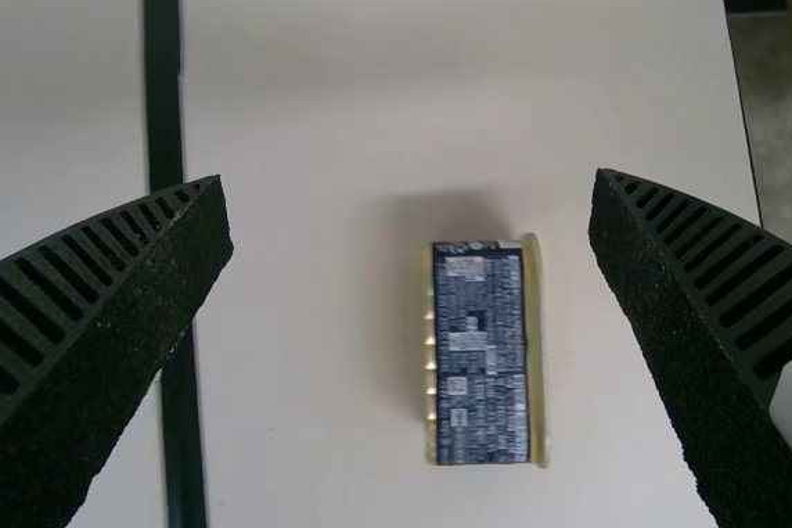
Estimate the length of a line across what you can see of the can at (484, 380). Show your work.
Physical span ≈ 9.1 cm
Endpoints: (481, 241), (487, 463)
Apparent span = √((487 - 481)² + (463 - 241)²) = 222 px
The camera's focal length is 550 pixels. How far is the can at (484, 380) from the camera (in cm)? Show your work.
Distance = focal length · physical span / apparent span = 550 · 9.1 / 222 = 22.5 cm
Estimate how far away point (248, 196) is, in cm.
27.3
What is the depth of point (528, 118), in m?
0.29
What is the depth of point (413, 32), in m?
0.29
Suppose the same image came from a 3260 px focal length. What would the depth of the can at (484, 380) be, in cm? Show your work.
Distance = focal length · physical span / apparent span = 3260 · 9.1 / 222 = 133.6 cm
